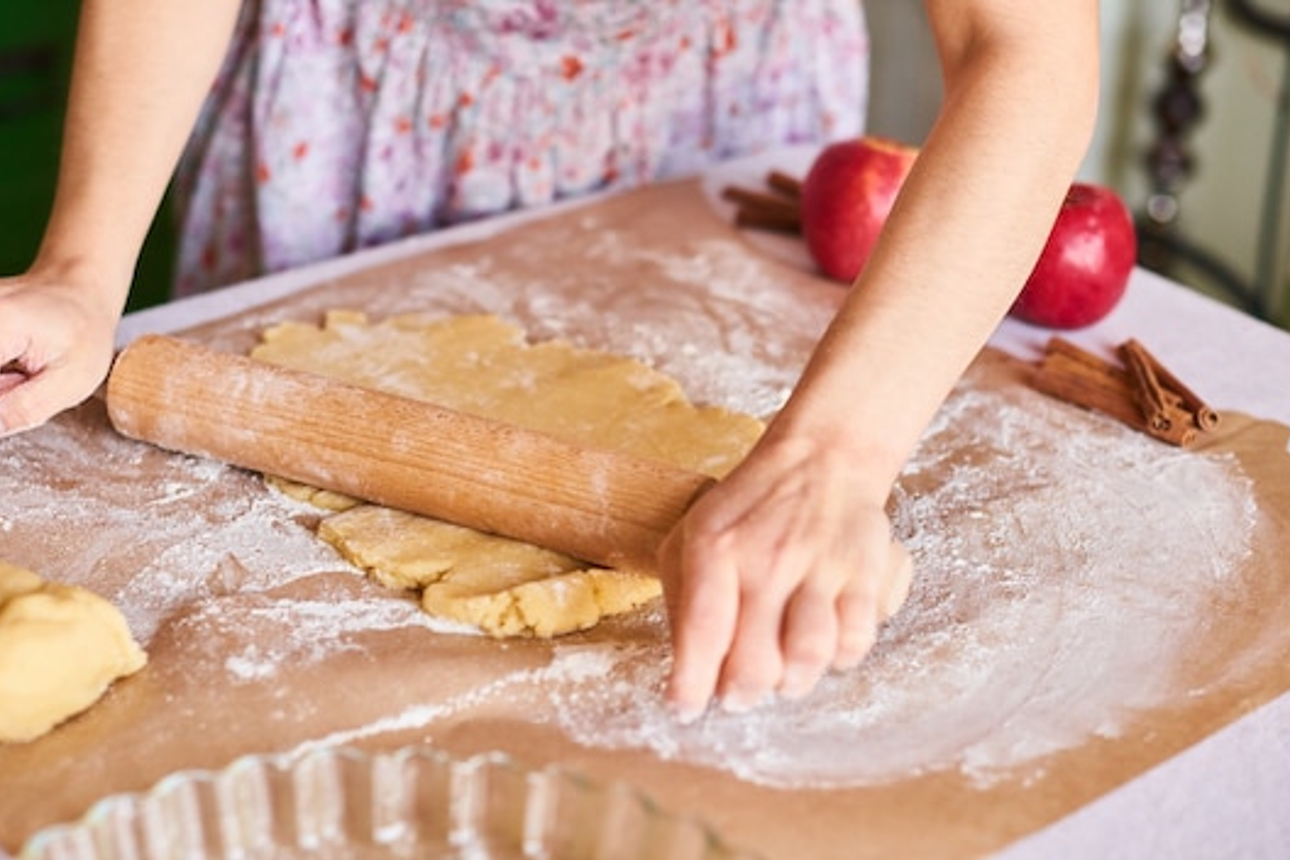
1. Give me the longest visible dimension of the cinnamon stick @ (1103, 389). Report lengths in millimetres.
78 mm
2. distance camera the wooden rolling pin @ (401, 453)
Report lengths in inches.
39.2 in
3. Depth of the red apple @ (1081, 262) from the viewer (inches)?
45.5 in
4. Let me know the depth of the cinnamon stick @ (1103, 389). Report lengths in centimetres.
111.1 cm
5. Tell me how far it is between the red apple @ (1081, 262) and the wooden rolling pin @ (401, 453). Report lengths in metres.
0.363 m
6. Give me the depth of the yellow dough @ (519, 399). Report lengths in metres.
1.087 m
